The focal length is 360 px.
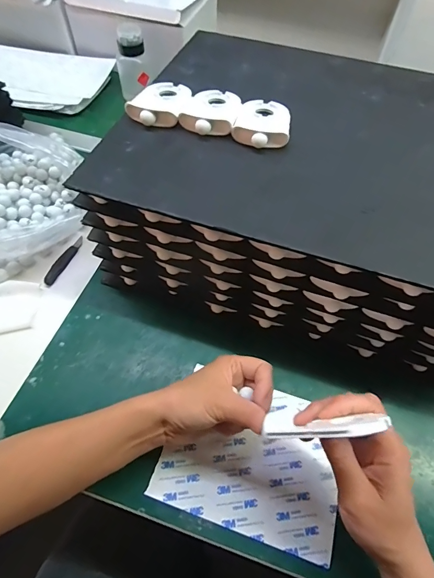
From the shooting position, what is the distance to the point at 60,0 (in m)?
0.646

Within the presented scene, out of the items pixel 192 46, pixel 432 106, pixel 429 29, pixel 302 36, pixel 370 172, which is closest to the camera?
pixel 370 172

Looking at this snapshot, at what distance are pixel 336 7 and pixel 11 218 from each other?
1.653 meters

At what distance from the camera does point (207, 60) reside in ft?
1.510

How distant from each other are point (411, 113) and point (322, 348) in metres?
0.295

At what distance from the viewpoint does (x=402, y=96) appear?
421mm

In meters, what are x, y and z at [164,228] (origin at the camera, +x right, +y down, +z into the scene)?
(-0.051, -0.059, 0.344)

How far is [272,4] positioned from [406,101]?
1.665 metres

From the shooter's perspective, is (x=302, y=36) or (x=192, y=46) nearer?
(x=192, y=46)

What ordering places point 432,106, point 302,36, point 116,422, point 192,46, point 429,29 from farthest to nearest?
point 302,36, point 429,29, point 192,46, point 432,106, point 116,422

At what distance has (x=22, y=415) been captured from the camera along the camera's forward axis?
14.62 inches

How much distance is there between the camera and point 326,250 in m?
0.299

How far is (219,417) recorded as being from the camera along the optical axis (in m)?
0.306

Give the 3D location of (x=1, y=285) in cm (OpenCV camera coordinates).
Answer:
(-26.6, -0.5, 44.6)

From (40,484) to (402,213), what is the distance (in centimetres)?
39.3

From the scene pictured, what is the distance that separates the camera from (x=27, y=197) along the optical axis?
1.632 feet

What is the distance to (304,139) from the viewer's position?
0.372 m

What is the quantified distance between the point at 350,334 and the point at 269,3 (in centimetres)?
186.7

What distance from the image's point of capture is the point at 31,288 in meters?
0.451

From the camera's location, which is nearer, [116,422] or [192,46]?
[116,422]

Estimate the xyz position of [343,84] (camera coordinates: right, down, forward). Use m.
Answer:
(0.157, -0.254, 0.432)

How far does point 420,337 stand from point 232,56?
42.1cm

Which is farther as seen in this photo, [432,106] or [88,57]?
[88,57]
